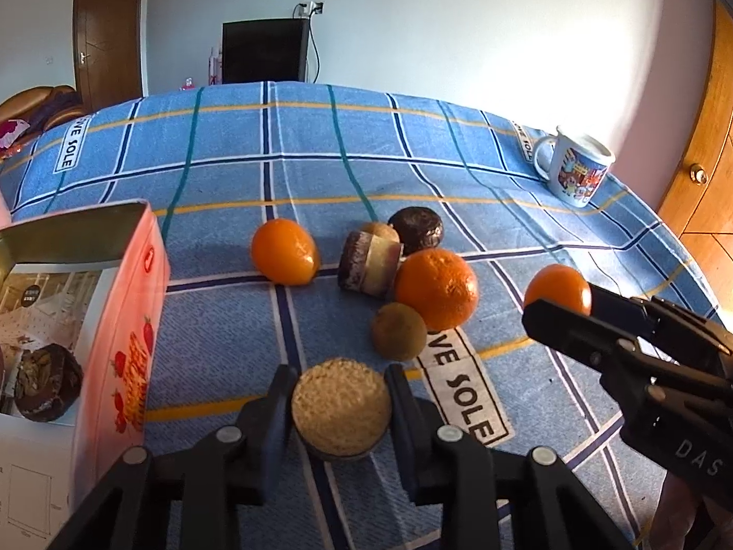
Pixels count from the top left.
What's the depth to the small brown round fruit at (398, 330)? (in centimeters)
It's about 14.4cm away.
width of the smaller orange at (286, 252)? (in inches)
Something like 1.6in.
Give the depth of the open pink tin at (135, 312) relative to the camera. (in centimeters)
12.0cm, roughly.
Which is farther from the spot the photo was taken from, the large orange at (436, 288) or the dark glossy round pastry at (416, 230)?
The farther one is the dark glossy round pastry.
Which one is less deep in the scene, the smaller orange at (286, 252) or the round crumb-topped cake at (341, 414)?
Pretty sure it's the round crumb-topped cake.
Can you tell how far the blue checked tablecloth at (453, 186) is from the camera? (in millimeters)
Roughly 301mm from the viewpoint.
